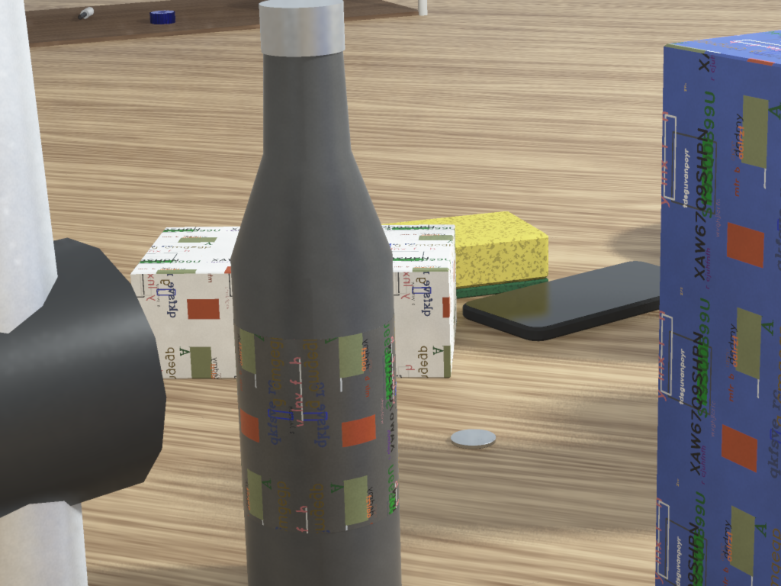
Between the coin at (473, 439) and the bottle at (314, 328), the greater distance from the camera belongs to the coin.
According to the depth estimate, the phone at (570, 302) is 41.1 inches from the camera.
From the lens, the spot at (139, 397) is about 19.3 inches away.
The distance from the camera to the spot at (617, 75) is 72.9 inches.
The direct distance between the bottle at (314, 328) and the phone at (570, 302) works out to 16.9 inches.
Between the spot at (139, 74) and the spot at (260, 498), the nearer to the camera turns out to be the spot at (260, 498).
